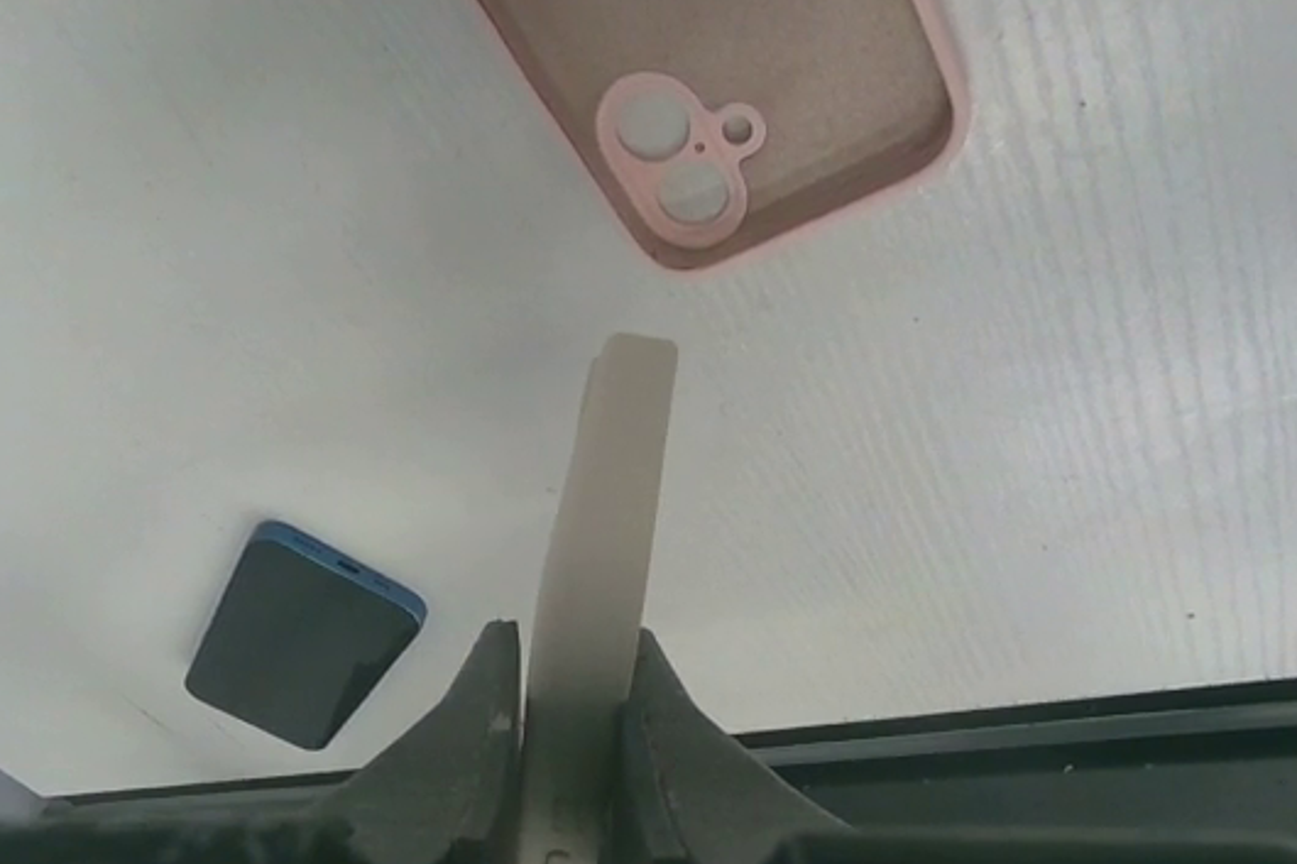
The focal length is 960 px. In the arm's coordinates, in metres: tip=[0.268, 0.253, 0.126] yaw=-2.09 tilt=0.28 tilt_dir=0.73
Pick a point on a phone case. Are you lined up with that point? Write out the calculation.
Phone case: at (742, 79)
Going straight down, the gripper lands at: (699, 282)
Error right in the picture: about 0.005 m
Error up in the picture: about 0.046 m
Picture right, in the arm's axes = (cos(yaw), sin(yaw)) = (cos(-2.09), sin(-2.09)) = (-0.496, -0.868)
Picture up, in the arm's axes = (-sin(yaw), cos(yaw)) = (0.868, -0.496)
Move = error right * picture right + error up * picture up = 0.005 * (-0.496, -0.868) + 0.046 * (0.868, -0.496) = (0.037, -0.027) m
Goal = tip + move = (0.268, 0.253) + (0.037, -0.027) = (0.305, 0.226) m
Distance to move = sqrt(0.037^2 + (-0.027)^2) = 0.046 m
Lined up (within 0.02 m)? 0.046 >= 0.02, so no
